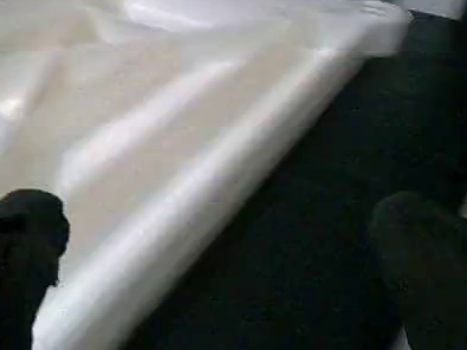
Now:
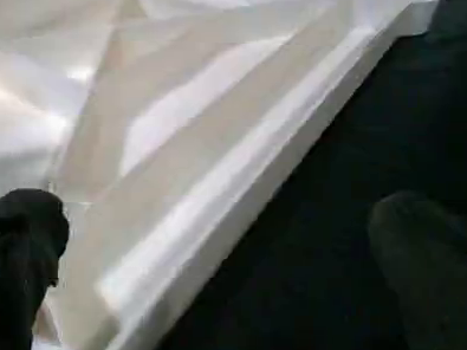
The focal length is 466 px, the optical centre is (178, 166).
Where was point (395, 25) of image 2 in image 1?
[358, 46]
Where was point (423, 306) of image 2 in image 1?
on the gripper
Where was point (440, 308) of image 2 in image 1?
on the gripper
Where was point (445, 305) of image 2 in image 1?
on the gripper
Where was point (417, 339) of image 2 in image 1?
on the gripper
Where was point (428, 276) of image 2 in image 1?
on the gripper
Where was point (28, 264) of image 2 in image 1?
on the gripper
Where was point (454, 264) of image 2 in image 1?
on the gripper
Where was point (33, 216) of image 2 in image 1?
on the gripper
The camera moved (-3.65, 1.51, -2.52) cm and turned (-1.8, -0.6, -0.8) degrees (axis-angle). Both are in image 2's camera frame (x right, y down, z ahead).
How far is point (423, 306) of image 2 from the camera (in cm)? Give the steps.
Match in image 1: it moves with the camera, so can't triangulate
Depth ≈ 7.8 cm
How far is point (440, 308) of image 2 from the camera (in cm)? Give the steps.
Match in image 1: it moves with the camera, so can't triangulate
Depth ≈ 7.3 cm
